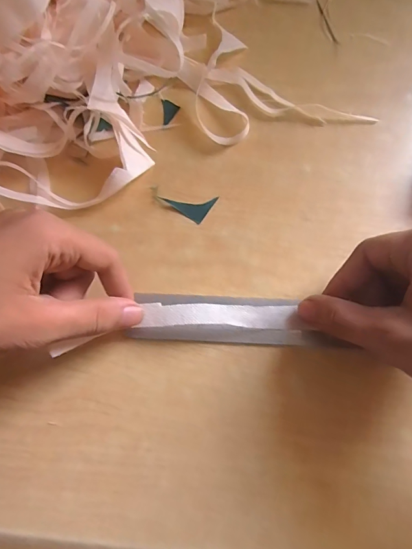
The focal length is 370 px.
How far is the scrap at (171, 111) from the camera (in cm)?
28.0
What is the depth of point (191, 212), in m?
0.256
